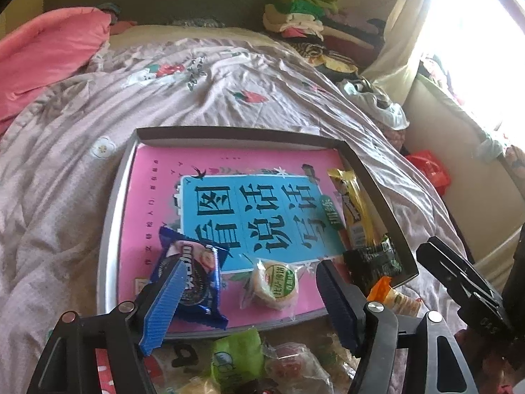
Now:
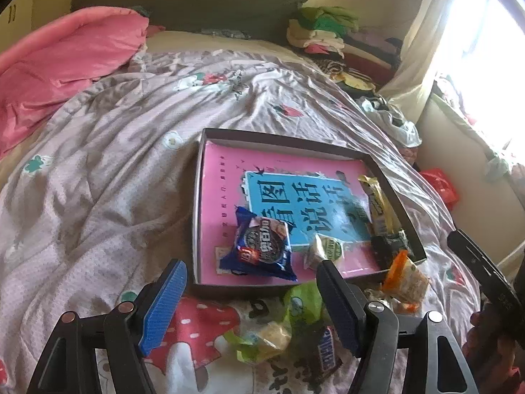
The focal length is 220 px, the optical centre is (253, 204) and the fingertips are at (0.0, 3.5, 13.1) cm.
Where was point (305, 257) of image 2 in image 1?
[242, 294]
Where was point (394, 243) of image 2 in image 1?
[376, 259]
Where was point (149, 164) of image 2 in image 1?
[74, 180]
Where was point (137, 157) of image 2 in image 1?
[64, 173]
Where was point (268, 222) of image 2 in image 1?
[190, 248]
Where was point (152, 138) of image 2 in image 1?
[83, 148]
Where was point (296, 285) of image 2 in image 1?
[221, 337]
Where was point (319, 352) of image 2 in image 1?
out of view
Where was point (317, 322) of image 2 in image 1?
[253, 381]
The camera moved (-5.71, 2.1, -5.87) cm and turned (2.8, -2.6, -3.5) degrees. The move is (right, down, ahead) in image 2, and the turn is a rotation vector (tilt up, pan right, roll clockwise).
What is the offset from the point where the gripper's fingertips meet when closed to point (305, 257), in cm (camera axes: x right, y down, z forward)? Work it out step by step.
Same point in image 1: (242, 294)
Lens distortion: small
Corrected for the turn = (242, 294) rotated by (-2.8, 2.6, 3.5) degrees = (246, 306)
Parallax in x = 246 − 305 = -59 px
Pixels from centre = 246 − 253 = -7 px
Depth = (focal length × move right − pixels from centre × move ahead) ÷ parallax = (220 × (-5.71) − (-7) × (-5.87)) ÷ (-59) = (-1256.2 − 41.09) ÷ (-59) = -1297.29 ÷ (-59) = 22.0 cm
Right of the camera ≈ 5.4 cm
Down from the camera ≈ 5.5 cm
From the fingertips = (right, down, depth) − fingertips = (5.4, 5.5, 22.0) − (0.0, 3.5, 13.1) = (5.4, 2.0, 8.9) cm
Between the fingers? no
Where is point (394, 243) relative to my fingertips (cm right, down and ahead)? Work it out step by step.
Same point in image 1: (376, 259)
Lens distortion: large, but it has little effect on this depth
Corrected for the turn = (376, 259) rotated by (-2.8, 2.6, 3.5) degrees = (387, 280)
Parallax in y = 280 − 243 = 37 px
Pixels from centre = 280 − 204 = 76 px
Depth = (focal length × move down − pixels from centre × move ahead) ÷ parallax = (220 × 2.1 − 76 × (-5.87)) ÷ 37 = (462 − (-446.12)) ÷ 37 = 908.12 ÷ 37 = 24.5 cm
Right of the camera ≈ 18.8 cm
Down from the camera ≈ 5.1 cm
From the fingertips = (right, down, depth) − fingertips = (18.8, 5.1, 24.5) − (0.0, 3.5, 13.1) = (18.8, 1.6, 11.4) cm
Between the fingers? no
